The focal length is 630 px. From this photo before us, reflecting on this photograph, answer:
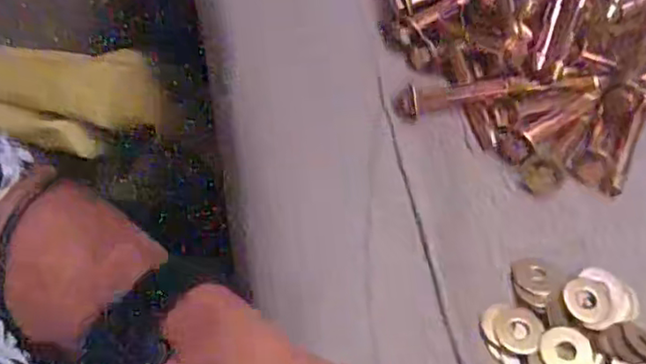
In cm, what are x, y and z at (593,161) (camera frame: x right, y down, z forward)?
(14.0, -1.1, 31.9)

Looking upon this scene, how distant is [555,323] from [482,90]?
4.91 inches

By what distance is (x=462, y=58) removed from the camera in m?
0.334

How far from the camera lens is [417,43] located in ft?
1.143

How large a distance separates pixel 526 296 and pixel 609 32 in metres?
0.167

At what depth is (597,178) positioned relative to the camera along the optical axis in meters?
0.318

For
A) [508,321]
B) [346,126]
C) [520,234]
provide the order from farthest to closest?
[346,126] → [520,234] → [508,321]

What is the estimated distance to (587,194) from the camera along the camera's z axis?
31.4cm

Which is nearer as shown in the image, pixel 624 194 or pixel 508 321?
pixel 508 321

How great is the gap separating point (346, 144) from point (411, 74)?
0.055 m

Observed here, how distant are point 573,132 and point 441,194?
3.14 inches

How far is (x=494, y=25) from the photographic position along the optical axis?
331mm

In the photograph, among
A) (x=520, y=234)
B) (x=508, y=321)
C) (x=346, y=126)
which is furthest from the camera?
(x=346, y=126)

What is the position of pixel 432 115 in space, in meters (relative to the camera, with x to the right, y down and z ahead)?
(0.058, -0.036, 0.330)

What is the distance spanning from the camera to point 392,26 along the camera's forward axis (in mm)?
355

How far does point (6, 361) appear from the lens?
0.852 ft

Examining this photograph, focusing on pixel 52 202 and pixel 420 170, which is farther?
pixel 420 170

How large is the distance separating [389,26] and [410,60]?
2.7 cm

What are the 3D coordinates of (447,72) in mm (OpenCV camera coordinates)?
(67, -59, 335)

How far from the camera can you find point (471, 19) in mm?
337

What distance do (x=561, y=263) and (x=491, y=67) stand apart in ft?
0.356

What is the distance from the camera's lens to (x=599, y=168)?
318mm
